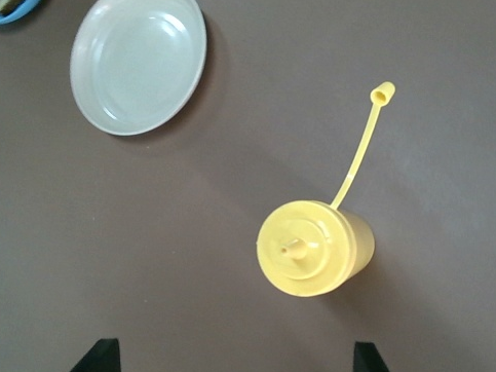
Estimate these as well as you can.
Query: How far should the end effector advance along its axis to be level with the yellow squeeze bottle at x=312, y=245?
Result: To be level with the yellow squeeze bottle at x=312, y=245, the gripper must still advance 8.5 centimeters.
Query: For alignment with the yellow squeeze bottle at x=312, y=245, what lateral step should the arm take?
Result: The lateral move that lines the hand up with the yellow squeeze bottle at x=312, y=245 is 4.0 centimeters to the right.
